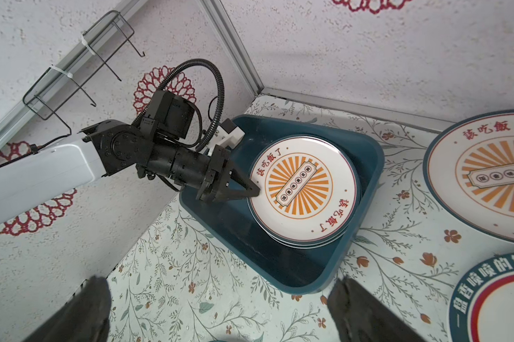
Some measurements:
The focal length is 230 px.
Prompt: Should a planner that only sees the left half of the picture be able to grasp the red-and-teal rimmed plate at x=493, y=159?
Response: No

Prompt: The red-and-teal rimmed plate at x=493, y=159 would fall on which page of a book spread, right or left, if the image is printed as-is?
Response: Right

